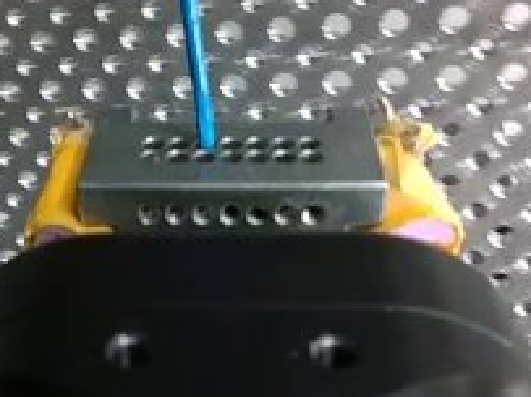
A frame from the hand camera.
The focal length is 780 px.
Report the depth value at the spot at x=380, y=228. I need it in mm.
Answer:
Approximately 123 millimeters
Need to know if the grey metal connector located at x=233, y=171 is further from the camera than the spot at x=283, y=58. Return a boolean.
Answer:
False
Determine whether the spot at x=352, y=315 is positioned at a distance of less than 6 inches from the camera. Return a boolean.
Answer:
True
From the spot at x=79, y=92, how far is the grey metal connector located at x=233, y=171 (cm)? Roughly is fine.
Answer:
Approximately 22 centimeters
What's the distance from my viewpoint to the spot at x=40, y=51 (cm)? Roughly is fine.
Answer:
Approximately 32 centimeters
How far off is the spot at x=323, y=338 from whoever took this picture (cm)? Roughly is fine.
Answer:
Approximately 8 centimeters
